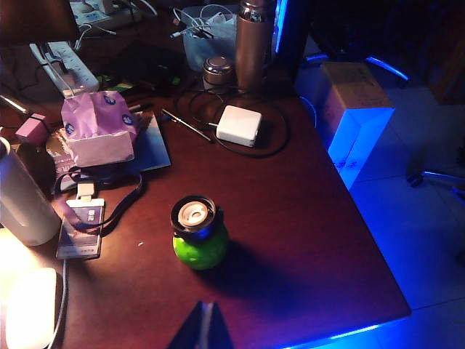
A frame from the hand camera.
Report the depth value at the apple. Roughly is fine.
=> Approx. 456 mm
Robot, how far forward along the approach axis is the cap from your fingertips? Roughly is fine.
=> Approx. 292 mm
How big is the sideways gap from the hand to the cap, and which way? Roughly is fine.
=> 54 mm left
Camera view: the apple left or right of the gripper?
=> Left
